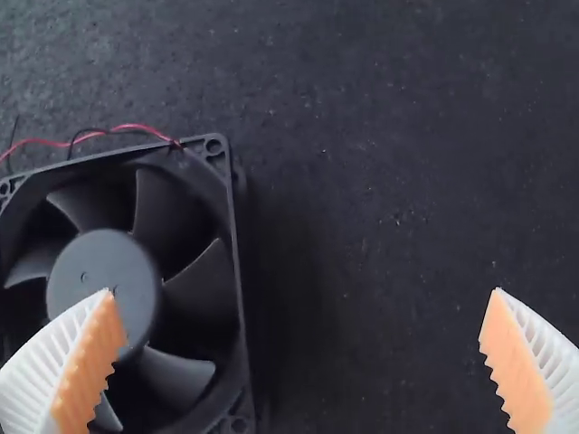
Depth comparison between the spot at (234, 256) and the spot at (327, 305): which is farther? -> The spot at (327, 305).
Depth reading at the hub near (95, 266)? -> 147 millimetres.
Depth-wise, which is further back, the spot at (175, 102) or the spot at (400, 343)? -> The spot at (175, 102).
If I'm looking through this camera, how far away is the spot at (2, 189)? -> 153 millimetres.
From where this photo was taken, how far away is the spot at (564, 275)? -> 165 millimetres.
